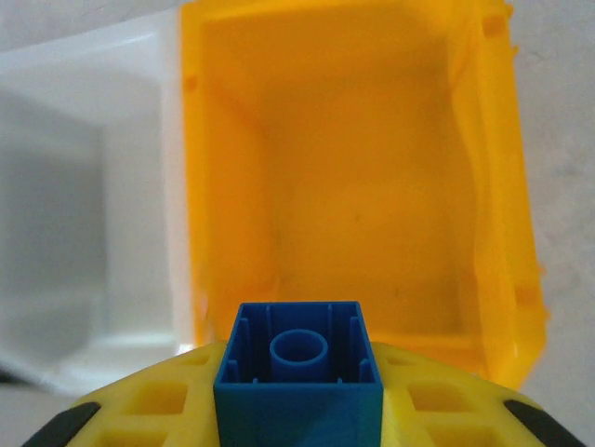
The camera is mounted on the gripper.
[request] Is the part of the orange bin at pixel (497, 186) lost if only the left half of the frame is kept?
[reply] yes
[request] If a hook dragged the orange bin at pixel (497, 186) horizontally until it lined up with the picture's centre, would it move right or left?
[reply] left
